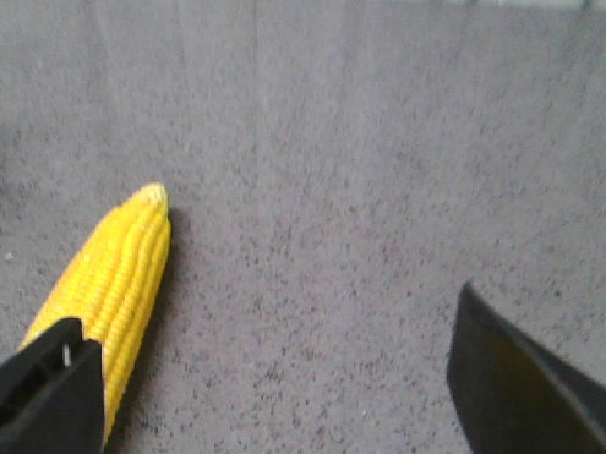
Operator: State the distance between the gripper fingertips and the corn @ (108, 286).
Options: 36 centimeters | 10 centimeters | 18 centimeters | 69 centimeters
Robot: 18 centimeters
